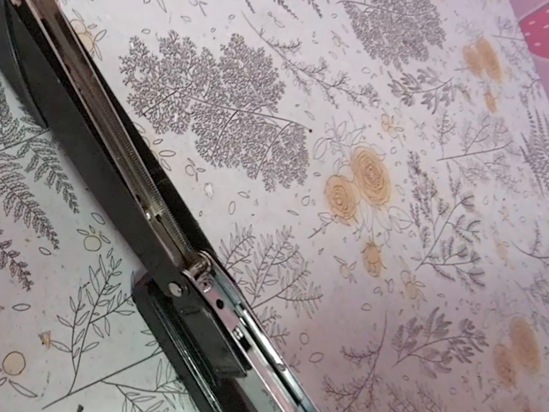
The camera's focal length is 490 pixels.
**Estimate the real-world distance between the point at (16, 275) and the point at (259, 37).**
0.214 m.

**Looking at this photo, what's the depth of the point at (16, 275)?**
0.162 m.

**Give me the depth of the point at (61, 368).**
0.166 m.

